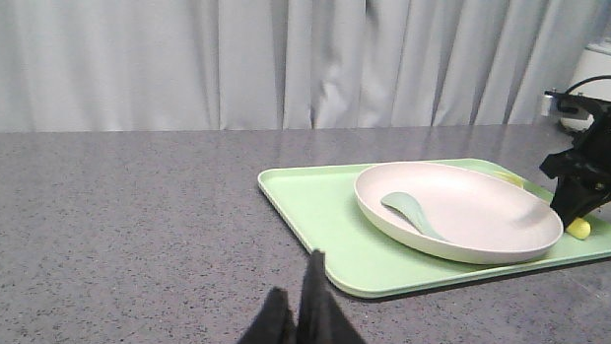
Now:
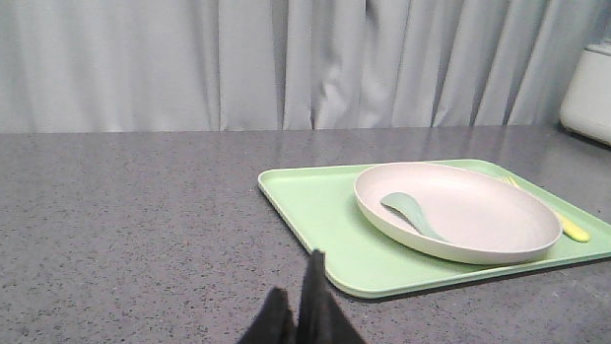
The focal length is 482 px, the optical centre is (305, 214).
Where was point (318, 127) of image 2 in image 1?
[318, 126]
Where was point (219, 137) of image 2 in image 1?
[218, 136]
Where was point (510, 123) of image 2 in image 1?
[511, 123]
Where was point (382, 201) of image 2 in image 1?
[383, 201]
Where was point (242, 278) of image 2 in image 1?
[242, 278]
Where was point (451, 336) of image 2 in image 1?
[452, 336]
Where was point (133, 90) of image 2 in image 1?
[132, 89]
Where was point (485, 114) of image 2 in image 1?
[485, 114]
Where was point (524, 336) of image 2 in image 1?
[525, 336]
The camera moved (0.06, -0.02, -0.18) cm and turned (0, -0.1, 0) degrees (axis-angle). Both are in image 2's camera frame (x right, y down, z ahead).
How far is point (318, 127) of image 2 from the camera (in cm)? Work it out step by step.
In image 1: (318, 126)
Lens distortion: small
Corrected for the turn = (318, 126) rotated by (0, 0.1, 0) degrees = (319, 126)
Shift in x = 319 − 318 = 1 px, too small to triangulate
Depth by eye ≈ 85.9 cm
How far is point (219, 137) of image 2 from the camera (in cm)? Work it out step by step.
In image 1: (218, 136)
Lens distortion: small
Corrected for the turn = (218, 136) rotated by (0, 0.1, 0) degrees = (219, 136)
Shift in y = 136 − 137 = -1 px, too small to triangulate
Depth by eye ≈ 75.7 cm
